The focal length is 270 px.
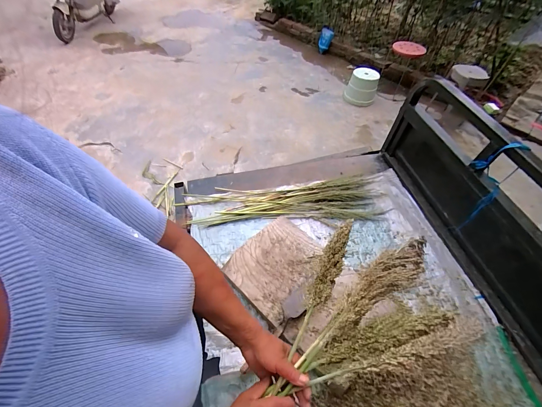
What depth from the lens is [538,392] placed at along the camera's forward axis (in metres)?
0.729

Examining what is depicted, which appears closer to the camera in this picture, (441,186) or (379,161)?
(441,186)

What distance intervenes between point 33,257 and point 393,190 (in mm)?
1185

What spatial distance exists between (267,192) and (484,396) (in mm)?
892

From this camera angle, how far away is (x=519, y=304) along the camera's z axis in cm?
79.8

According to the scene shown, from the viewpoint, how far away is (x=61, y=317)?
0.666ft

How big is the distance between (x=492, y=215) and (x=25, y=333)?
1.044m

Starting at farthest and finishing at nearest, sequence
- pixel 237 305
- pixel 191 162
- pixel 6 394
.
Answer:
pixel 191 162 → pixel 237 305 → pixel 6 394

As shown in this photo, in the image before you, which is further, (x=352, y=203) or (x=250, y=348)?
(x=352, y=203)

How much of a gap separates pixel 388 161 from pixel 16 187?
1.276 metres

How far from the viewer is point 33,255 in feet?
0.639

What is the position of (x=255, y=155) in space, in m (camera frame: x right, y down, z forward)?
(-0.115, -0.356, 1.969)

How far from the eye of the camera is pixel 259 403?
39.9cm

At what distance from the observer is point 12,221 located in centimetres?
18.9

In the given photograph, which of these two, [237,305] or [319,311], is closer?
[237,305]

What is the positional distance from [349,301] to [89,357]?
397mm

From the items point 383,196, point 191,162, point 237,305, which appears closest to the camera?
point 237,305

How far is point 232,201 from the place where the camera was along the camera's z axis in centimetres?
104.2

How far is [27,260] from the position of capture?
0.626 feet

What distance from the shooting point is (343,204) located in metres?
1.069

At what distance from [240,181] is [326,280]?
2.190 feet

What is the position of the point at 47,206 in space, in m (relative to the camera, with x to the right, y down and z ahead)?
(-0.176, 0.002, 0.209)

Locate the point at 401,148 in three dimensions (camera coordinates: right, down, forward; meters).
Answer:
(0.572, -0.241, 1.167)
